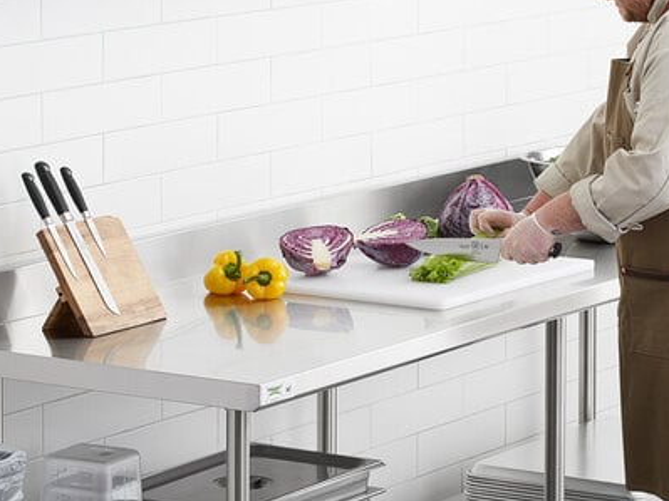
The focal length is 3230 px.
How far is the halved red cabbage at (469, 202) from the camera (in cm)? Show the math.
Edge pixels: (437, 231), (500, 191)
Actual size: about 17.4 cm
Size in pixels = sqrt((500 - 437)^2 + (231 - 191)^2) = 75 px
Depth = focal length * actual size / size in pixels = 3230 * 17.4 / 75 = 749.4 cm
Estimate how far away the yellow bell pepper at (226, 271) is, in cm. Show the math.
Edge pixels: (225, 250), (225, 297)
Actual size: about 10.1 cm
Size in pixels = 297 - 250 = 47 px
Depth = focal length * actual size / size in pixels = 3230 * 10.1 / 47 = 694.1 cm
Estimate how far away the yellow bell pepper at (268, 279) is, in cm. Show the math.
Edge pixels: (242, 279), (288, 279)
Actual size: about 9.8 cm
Size in pixels = 288 - 242 = 46 px
Depth = focal length * actual size / size in pixels = 3230 * 9.8 / 46 = 688.1 cm
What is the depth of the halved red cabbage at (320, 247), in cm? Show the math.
Edge pixels: (281, 253), (354, 245)
Actual size: about 16.0 cm
Size in pixels = sqrt((354 - 281)^2 + (253 - 245)^2) = 73 px
Depth = focal length * actual size / size in pixels = 3230 * 16.0 / 73 = 707.9 cm
